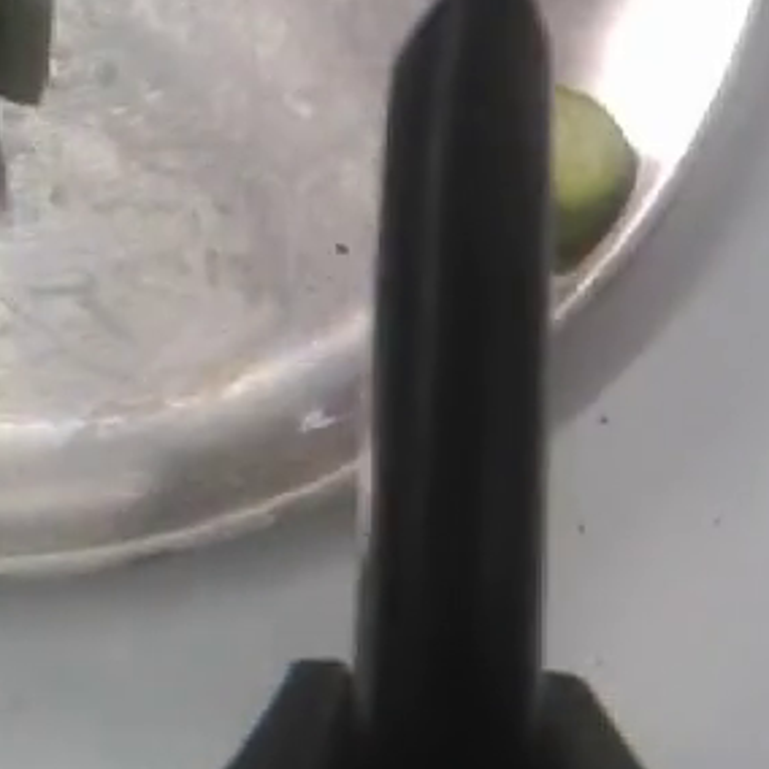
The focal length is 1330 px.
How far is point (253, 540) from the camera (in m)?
0.235
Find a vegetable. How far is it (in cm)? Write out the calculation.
Position in the image: (594, 158)
Opposite edges: (595, 101), (595, 247)
Span in the image = 247 - 101 = 146 px
Actual span ≈ 2.5 cm
Depth = focal length * actual span / span in the image = 1330 * 2.5 / 146 = 22.8 cm
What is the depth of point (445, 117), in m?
0.102
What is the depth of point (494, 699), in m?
0.100
